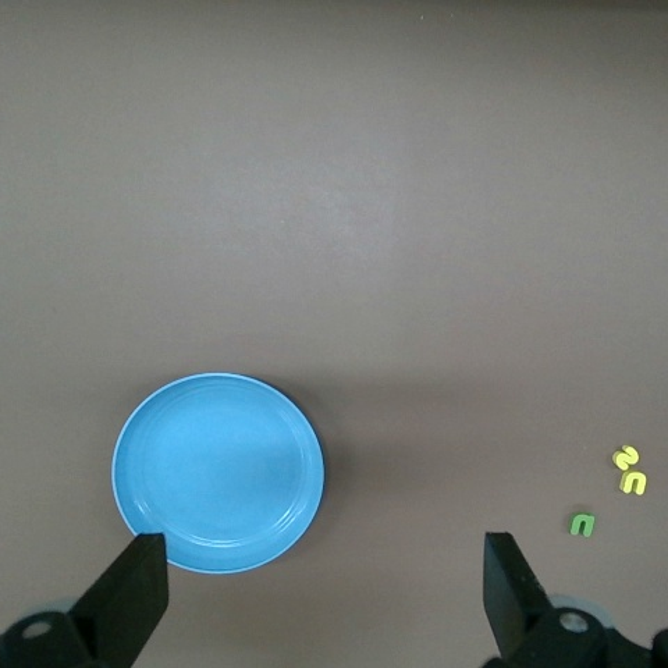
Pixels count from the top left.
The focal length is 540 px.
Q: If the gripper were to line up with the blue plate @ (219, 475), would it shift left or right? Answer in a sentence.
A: For the blue plate @ (219, 475), it's left.
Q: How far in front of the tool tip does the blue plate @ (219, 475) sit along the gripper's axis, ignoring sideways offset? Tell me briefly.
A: Roughly 36 centimetres ahead of the tips.
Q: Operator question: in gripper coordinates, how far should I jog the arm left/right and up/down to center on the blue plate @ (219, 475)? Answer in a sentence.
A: Move 13 centimetres to the left and 10 centimetres down.
